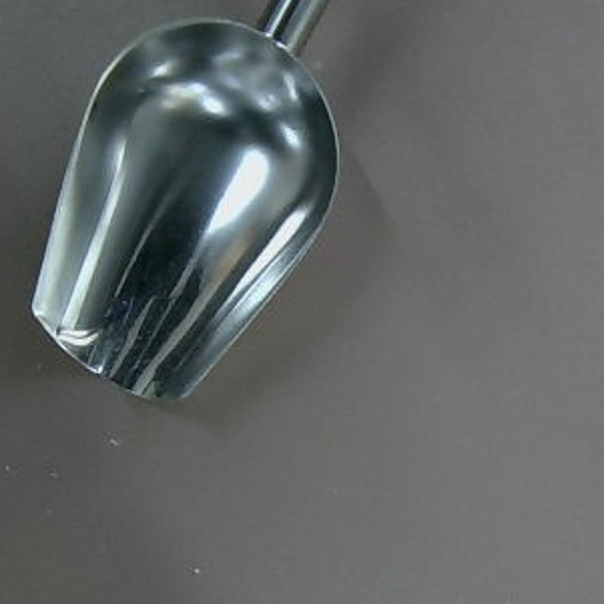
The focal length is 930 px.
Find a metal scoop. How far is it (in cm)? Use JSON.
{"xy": [191, 207], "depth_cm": 35.6}
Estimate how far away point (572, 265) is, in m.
0.39
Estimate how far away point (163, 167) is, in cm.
35.2
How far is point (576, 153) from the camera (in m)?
0.39
